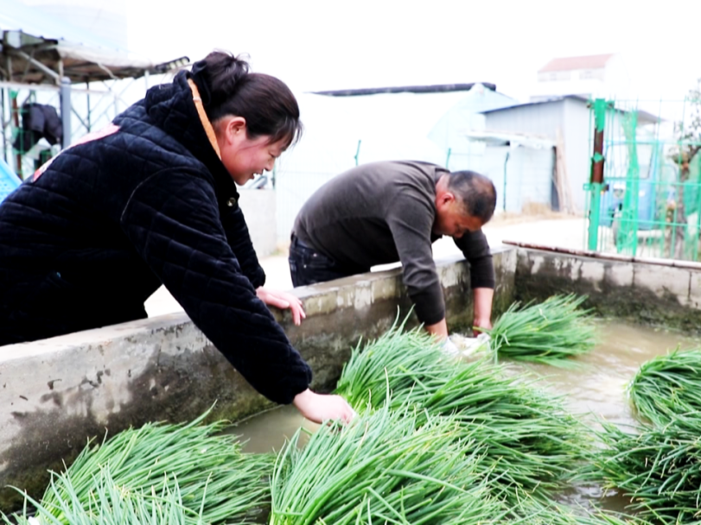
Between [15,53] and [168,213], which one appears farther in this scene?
[15,53]

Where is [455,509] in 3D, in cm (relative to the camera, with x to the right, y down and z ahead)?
(24, 55, 152)

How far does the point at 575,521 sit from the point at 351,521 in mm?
591

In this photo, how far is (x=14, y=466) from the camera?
5.89 feet

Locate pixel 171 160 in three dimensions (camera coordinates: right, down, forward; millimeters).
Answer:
(-431, -247, 1643)

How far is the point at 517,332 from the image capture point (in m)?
3.30

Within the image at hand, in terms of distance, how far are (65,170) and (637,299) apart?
11.5 ft

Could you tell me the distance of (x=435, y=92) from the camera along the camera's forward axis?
19994mm

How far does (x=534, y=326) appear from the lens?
3.32m

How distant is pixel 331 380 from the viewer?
2939mm

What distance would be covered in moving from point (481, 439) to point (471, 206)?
1.32 meters

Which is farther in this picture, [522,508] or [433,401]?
[433,401]

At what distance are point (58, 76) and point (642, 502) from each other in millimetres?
7810

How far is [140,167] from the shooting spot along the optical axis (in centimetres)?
164

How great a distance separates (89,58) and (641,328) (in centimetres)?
673

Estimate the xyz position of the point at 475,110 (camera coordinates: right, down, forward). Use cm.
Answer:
(378, -457, 2039)

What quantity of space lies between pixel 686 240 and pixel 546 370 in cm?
689

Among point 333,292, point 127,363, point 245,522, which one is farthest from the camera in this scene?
point 333,292

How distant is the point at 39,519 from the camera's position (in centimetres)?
143

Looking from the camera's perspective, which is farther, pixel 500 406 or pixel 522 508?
pixel 500 406

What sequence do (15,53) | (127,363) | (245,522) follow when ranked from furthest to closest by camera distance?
(15,53)
(127,363)
(245,522)

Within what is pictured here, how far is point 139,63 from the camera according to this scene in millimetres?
8496

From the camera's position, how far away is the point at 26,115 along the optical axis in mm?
8094
